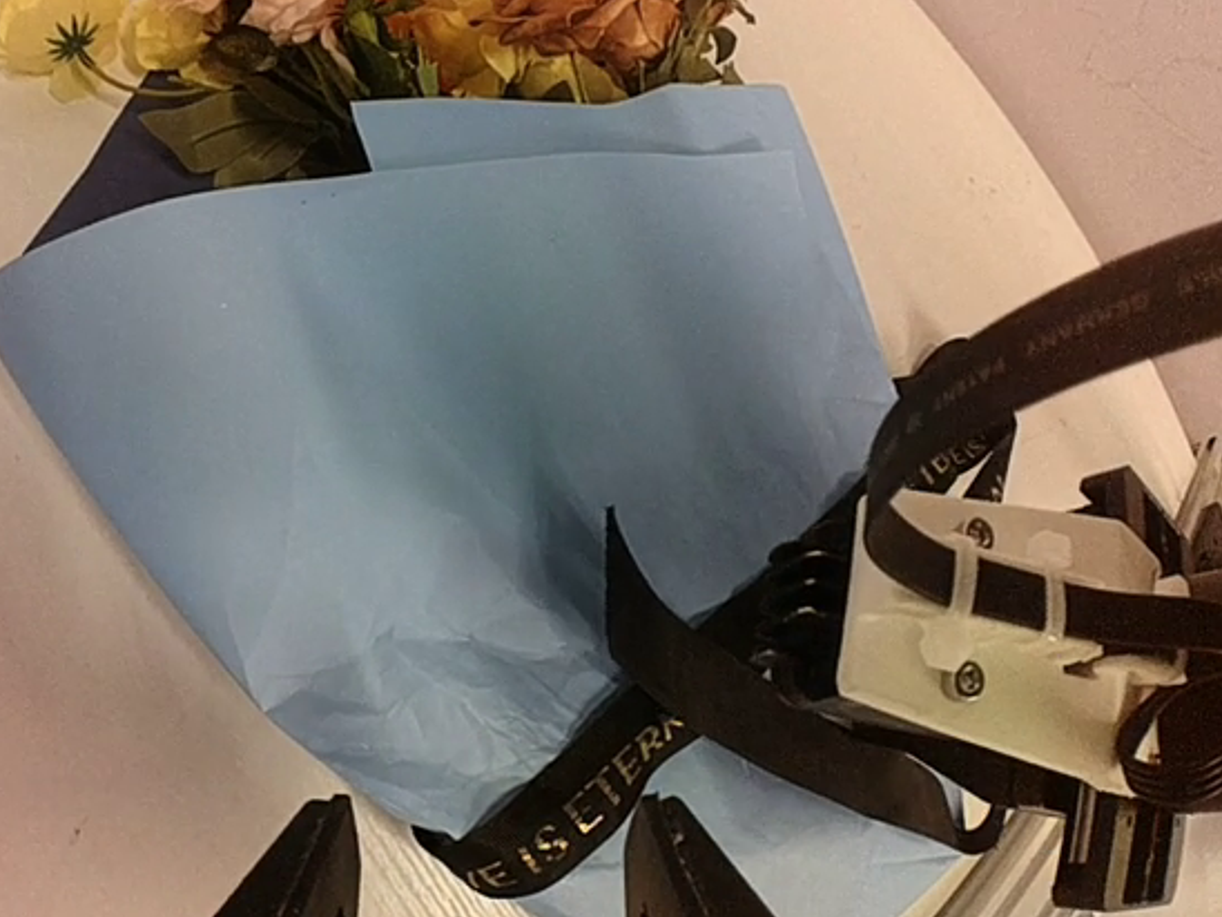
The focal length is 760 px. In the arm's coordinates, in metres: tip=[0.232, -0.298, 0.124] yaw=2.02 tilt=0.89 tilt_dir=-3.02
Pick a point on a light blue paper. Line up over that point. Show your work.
Light blue paper: at (360, 407)
Where the gripper would land: (386, 788)
Error right in the image ≈ -0.012 m
Error up in the image ≈ 0.088 m
Image right, in the arm's axes = (cos(yaw), sin(yaw)) = (cos(2.02), sin(2.02)) = (-0.434, 0.901)
Image up, in the arm's axes = (-sin(yaw), cos(yaw)) = (-0.901, -0.434)
Move = error right × image right + error up × image up = -0.012 × (-0.434, 0.901) + 0.088 × (-0.901, -0.434) = (-0.074, -0.049) m
Goal = tip + move = (0.232, -0.298) + (-0.074, -0.049) = (0.158, -0.347) m
Length of the move = √((-0.074)² + (-0.049)²) = 0.089 m
Already lined up (within 0.02 m)? 0.089 ≥ 0.02, so no
